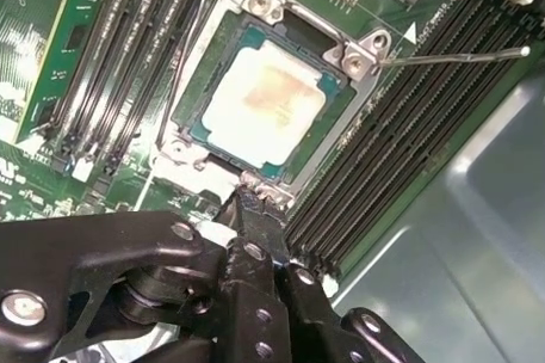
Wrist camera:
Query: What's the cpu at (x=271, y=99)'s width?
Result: approx. 4.4 cm
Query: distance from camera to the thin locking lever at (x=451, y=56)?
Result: approx. 15.4 cm
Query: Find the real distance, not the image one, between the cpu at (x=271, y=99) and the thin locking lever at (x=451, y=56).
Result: approx. 7.1 cm
